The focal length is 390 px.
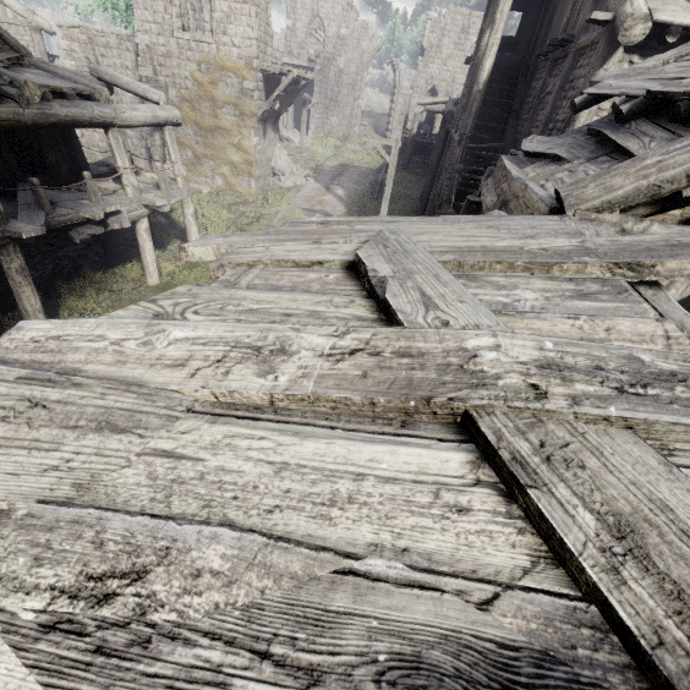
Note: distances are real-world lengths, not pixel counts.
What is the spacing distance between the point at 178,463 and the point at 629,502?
1338 mm

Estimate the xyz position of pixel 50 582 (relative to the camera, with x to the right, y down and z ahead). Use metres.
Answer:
(-0.74, 0.60, 0.95)

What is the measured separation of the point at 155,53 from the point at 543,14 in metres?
17.9

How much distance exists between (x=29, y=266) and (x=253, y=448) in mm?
13767

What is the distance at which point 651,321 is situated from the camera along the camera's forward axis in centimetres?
196

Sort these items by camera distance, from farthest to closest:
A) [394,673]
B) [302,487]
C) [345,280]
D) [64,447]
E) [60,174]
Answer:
1. [60,174]
2. [345,280]
3. [64,447]
4. [302,487]
5. [394,673]

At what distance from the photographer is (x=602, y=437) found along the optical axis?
4.00 ft

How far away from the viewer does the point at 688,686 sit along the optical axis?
699mm

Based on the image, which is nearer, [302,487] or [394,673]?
[394,673]

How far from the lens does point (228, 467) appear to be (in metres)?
1.26

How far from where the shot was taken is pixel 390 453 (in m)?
1.29

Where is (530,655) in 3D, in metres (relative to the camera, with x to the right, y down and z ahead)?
(0.39, 0.65, 0.79)

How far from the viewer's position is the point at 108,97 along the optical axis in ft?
35.9

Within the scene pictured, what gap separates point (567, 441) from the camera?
47.4 inches

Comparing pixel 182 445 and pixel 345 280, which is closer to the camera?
pixel 182 445

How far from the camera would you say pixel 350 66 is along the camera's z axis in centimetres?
4018

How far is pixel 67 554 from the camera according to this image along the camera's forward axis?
3.30 feet

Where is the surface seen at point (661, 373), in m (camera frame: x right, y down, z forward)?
(1.15, 0.11, 1.43)

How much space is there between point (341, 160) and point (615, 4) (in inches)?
1035

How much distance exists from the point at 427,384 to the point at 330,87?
4739cm

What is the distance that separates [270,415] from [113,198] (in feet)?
42.1

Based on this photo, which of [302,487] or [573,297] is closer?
[302,487]

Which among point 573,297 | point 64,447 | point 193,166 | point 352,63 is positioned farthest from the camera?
point 352,63
